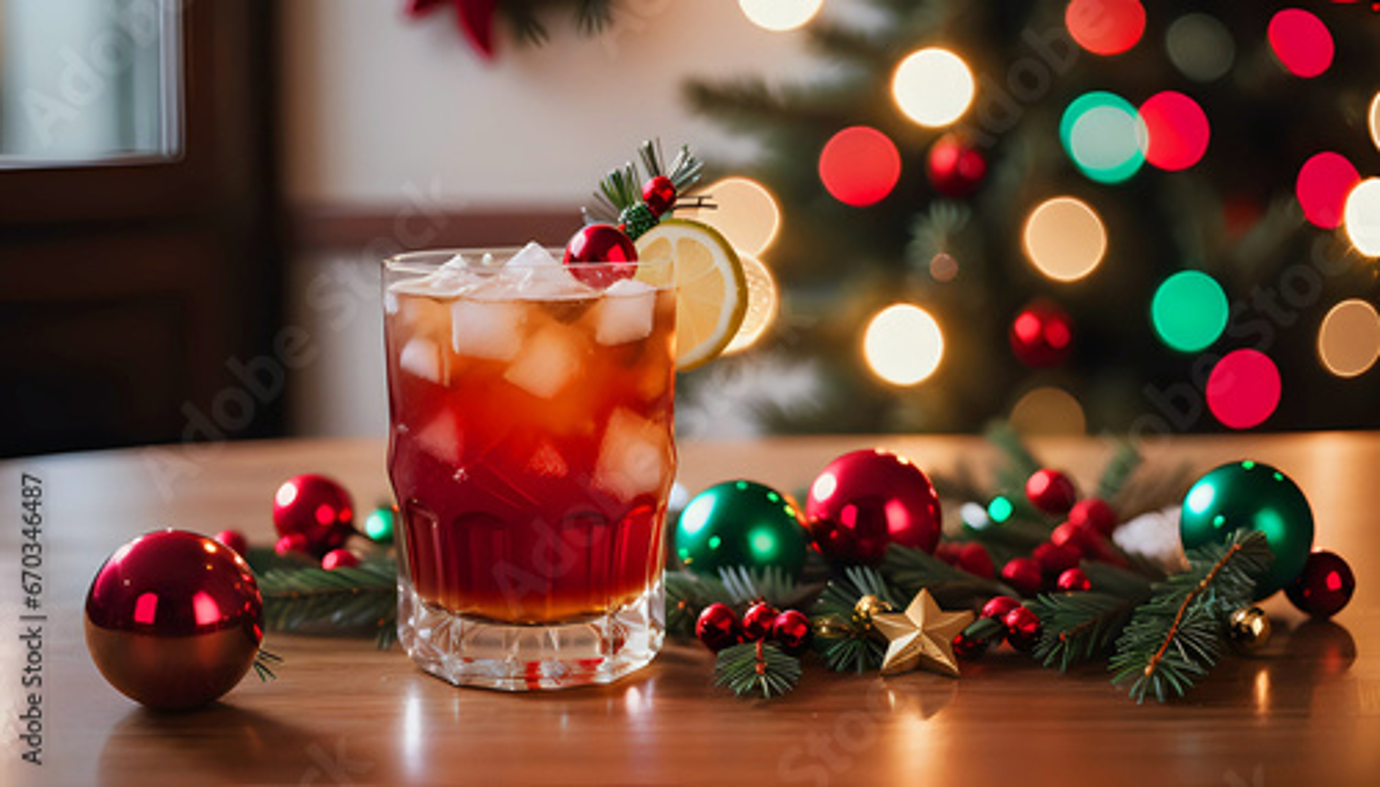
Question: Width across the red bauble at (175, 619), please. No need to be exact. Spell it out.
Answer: fifty millimetres

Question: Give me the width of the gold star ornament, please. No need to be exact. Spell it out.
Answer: twenty-six millimetres

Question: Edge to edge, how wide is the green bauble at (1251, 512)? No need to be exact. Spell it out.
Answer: forty-five millimetres

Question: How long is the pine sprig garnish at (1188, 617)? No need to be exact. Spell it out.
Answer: sixty-one millimetres

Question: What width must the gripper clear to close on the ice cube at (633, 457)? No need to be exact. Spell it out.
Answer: twenty-two millimetres

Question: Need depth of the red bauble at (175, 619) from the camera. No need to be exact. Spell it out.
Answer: six hundred twenty-nine millimetres

